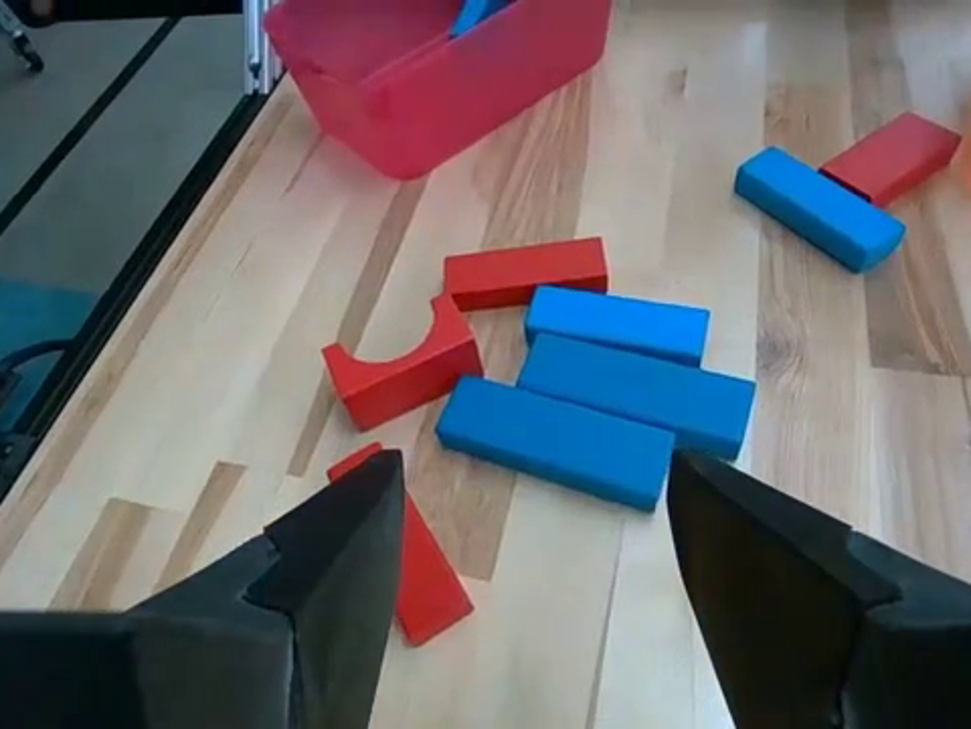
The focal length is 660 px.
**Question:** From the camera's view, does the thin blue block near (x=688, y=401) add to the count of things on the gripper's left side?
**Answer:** no

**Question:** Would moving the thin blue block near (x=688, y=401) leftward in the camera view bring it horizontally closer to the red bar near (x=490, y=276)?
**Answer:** yes

